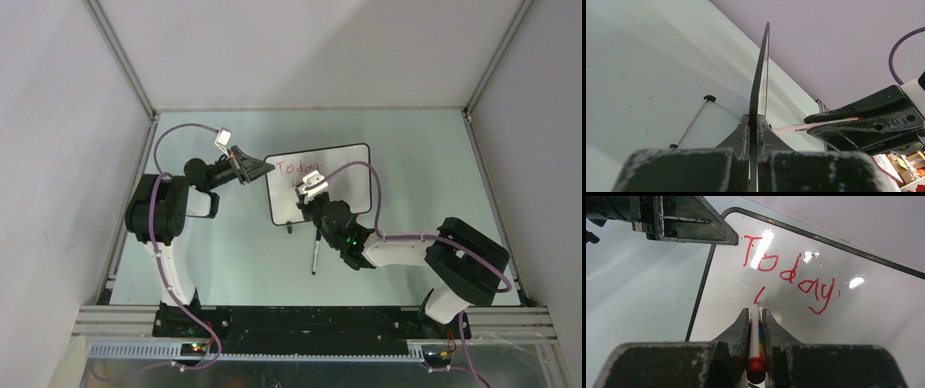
### Report the distance the marker at (x=801, y=127) lies ahead of the fingertips along the gripper's heading.
approximately 3 cm

### The gripper needs to line up with the marker at (x=801, y=127); what side-to-side move does that take?
6 cm right

